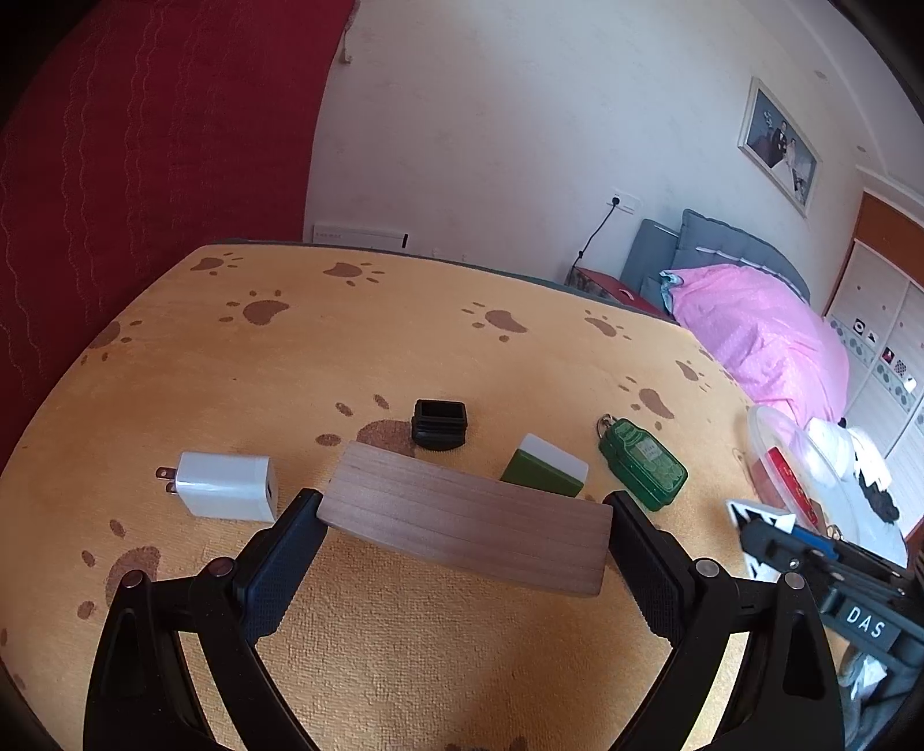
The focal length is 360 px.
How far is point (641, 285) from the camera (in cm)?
153.4
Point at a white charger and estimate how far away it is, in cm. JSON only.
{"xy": [226, 486], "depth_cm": 11.5}
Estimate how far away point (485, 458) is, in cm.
20.1
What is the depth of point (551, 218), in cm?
144.9
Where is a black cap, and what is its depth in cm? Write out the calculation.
Position in the image: (439, 423)
Edges: (410, 423), (467, 427)
Apparent span = sqrt((467 - 410)^2 + (427 - 423)^2) = 57 px
Actual span ≈ 3.0 cm
Distance = focal length * actual span / apparent span = 360 * 3.0 / 57 = 18.9 cm
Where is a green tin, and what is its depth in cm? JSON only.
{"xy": [644, 463], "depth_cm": 20.3}
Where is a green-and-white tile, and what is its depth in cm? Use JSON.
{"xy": [546, 474], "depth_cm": 17.0}
